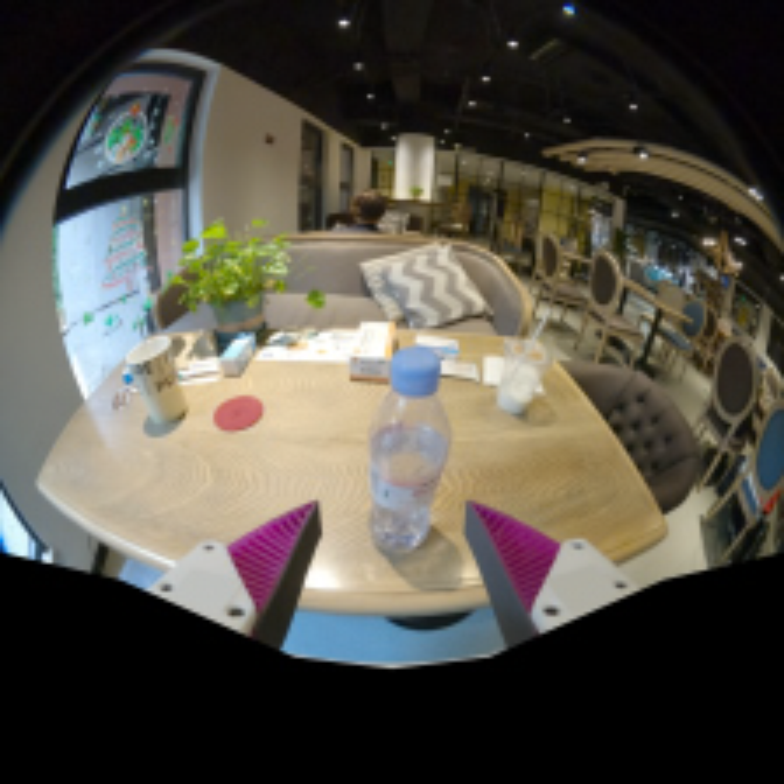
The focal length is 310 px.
Roughly how far is the red coaster at pixel (239,414) from the bottle at pixel (411,456) in the actual scene? -> 36.1 cm
Of the table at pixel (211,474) and the cup, which has the smaller depth? -> the table
Which is nearer to the camera, would you say: the sofa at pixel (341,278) or the bottle? -> the bottle
distance from the table to the plant at pixel (232,274)? -> 41.2 cm
